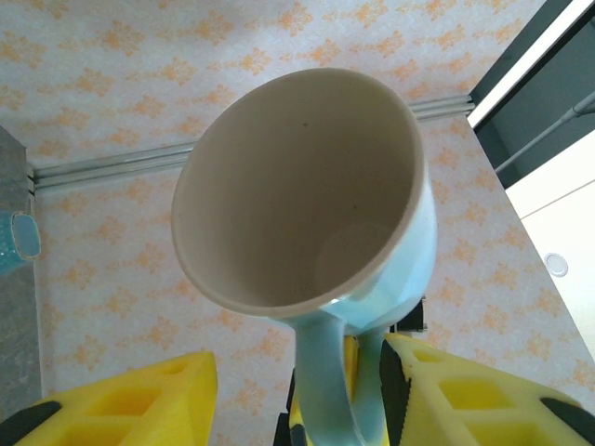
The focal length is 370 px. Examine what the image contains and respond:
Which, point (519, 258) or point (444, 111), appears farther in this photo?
point (444, 111)

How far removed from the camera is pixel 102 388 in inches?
2.78

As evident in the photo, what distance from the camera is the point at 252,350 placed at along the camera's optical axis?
0.649m

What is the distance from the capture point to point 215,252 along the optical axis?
0.127m

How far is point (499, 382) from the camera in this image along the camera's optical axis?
2.69 inches

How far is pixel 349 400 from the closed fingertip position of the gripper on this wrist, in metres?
0.017

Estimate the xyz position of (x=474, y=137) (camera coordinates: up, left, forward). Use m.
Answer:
(0.204, -0.431, 0.863)

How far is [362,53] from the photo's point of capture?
0.644 metres

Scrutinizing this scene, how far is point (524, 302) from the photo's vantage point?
2.395ft

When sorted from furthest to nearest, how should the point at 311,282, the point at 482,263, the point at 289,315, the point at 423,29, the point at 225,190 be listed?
the point at 482,263 → the point at 423,29 → the point at 311,282 → the point at 225,190 → the point at 289,315

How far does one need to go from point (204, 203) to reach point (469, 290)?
2.384 ft

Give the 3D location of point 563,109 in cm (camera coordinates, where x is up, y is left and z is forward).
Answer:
(70.4, -166.1, 222.0)

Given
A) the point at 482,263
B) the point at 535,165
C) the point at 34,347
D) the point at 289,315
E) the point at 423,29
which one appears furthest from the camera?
the point at 535,165

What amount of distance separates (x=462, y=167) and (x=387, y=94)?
811 mm

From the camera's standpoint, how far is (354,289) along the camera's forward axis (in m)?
0.085

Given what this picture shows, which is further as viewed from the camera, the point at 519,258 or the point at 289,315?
the point at 519,258

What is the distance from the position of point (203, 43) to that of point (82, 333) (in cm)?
52.0

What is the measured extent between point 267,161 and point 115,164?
0.668 metres

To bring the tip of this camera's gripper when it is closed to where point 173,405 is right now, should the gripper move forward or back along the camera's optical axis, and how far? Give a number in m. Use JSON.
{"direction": "back", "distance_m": 0.028}

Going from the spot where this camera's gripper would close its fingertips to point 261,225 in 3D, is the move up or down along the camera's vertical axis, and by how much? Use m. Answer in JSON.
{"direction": "up", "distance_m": 0.034}

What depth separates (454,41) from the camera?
0.676m

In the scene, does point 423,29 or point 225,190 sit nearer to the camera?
point 225,190

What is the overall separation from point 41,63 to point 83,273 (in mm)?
355

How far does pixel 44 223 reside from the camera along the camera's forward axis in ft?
2.250

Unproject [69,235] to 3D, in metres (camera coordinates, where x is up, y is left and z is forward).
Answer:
(-0.022, 0.421, 0.683)

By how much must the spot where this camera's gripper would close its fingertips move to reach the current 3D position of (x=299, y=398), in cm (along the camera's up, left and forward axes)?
(-1.0, -0.1, 0.0)

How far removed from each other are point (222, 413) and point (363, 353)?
1.887 feet
